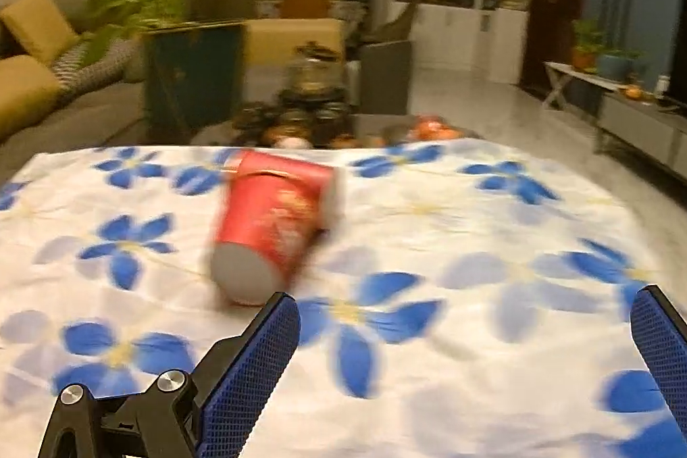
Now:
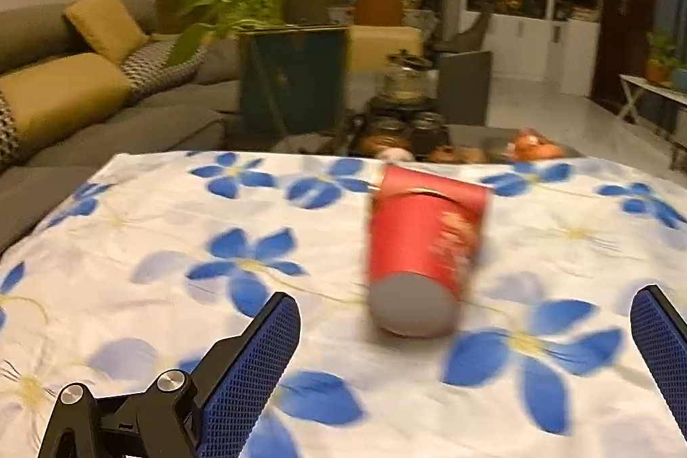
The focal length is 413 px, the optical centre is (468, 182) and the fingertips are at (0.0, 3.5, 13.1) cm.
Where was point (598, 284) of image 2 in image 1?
[429, 257]
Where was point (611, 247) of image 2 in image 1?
[454, 222]
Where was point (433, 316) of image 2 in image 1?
[265, 286]
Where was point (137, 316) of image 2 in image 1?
[37, 292]
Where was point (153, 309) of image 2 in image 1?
[49, 285]
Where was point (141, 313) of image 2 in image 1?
[40, 289]
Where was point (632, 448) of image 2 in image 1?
[434, 418]
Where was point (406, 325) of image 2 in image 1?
[245, 294]
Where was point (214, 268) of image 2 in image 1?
[101, 249]
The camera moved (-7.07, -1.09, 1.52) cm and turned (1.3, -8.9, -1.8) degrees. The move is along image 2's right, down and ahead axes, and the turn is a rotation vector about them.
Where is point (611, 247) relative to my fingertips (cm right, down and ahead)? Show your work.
Match in image 1: (454, 222)
Lens distortion: too large to triangulate
Depth ≈ 29.9 cm
Right of the camera ≈ 10.9 cm
Down from the camera ≈ 4.9 cm
Offset = (right, down, depth) - fingertips = (10.9, 4.9, 29.9) - (0.0, 3.5, 13.1) = (10.9, 1.4, 16.8) cm
Would closing now pinch that exact spot? no
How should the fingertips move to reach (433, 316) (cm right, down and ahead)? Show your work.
Match in image 1: (265, 286)
Lens distortion: too large to triangulate
Depth ≈ 21.9 cm
Right of the camera ≈ -1.9 cm
Down from the camera ≈ 7.4 cm
Offset = (right, down, depth) - fingertips = (-1.9, 7.4, 21.9) - (0.0, 3.5, 13.1) = (-1.9, 3.9, 8.8) cm
Would closing now pinch that exact spot? no
